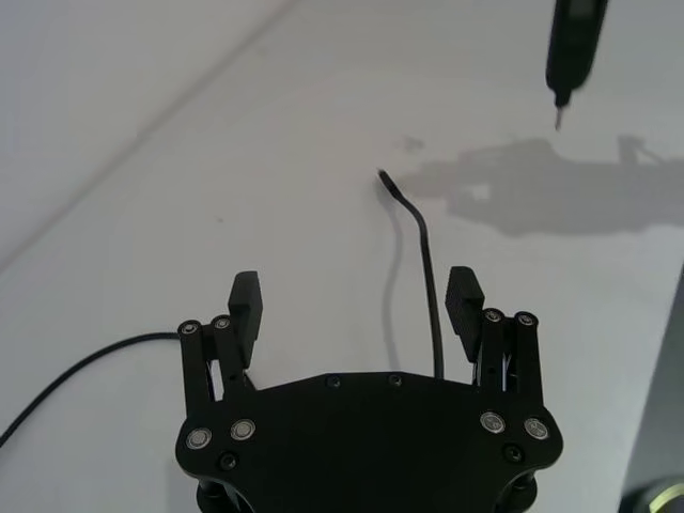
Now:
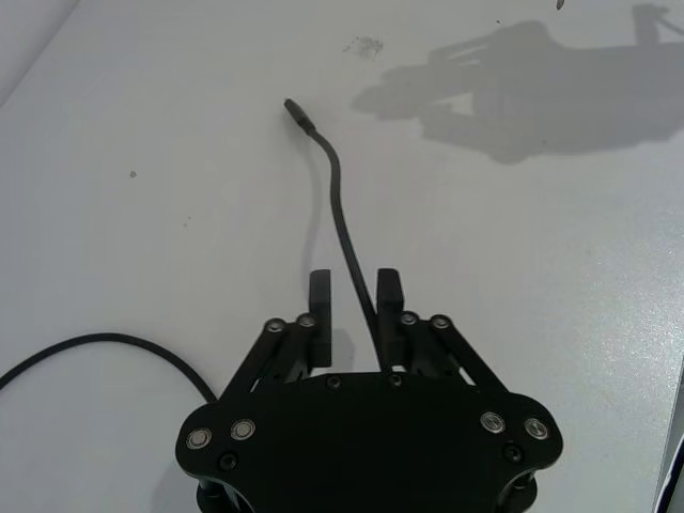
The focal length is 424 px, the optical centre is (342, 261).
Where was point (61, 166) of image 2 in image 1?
[159, 205]
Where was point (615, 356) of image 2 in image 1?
[587, 393]
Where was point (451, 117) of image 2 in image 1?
[471, 200]
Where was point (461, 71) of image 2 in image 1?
[482, 168]
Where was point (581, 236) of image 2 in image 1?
[567, 297]
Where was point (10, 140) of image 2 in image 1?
[123, 183]
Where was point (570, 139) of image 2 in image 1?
[563, 225]
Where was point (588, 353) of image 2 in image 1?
[565, 388]
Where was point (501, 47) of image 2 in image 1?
[515, 154]
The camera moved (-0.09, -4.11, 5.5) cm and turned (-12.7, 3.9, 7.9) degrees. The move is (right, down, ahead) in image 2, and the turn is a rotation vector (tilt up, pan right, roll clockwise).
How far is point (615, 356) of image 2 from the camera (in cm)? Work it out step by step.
In image 1: (587, 393)
Lens distortion: small
With the camera's turn undone = (587, 393) rotated by (12.7, -3.9, -7.9) degrees = (551, 262)
Shift in y = 262 - 356 = -94 px
Pixels from centre = 262 - 261 = 1 px
Depth = (focal length * move down - pixels from centre * move ahead) / shift = (424 * (-4.11) - 1 * 5.5) / (-94) = (-1742.64 - 5.5) / (-94) = -1748.14 / (-94) = 18.6 cm
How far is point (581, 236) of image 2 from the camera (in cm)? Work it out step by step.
In image 1: (567, 297)
Lens distortion: small
With the camera's turn undone = (567, 297) rotated by (12.7, -3.9, -7.9) degrees = (530, 174)
Shift in y = 174 - 236 = -62 px
Pixels from centre = 174 - 261 = -87 px
Depth = (focal length * move down - pixels from centre * move ahead) / shift = (424 * (-4.11) - (-87) * 5.5) / (-62) = (-1742.64 - (-478.5)) / (-62) = -1264.14 / (-62) = 20.4 cm
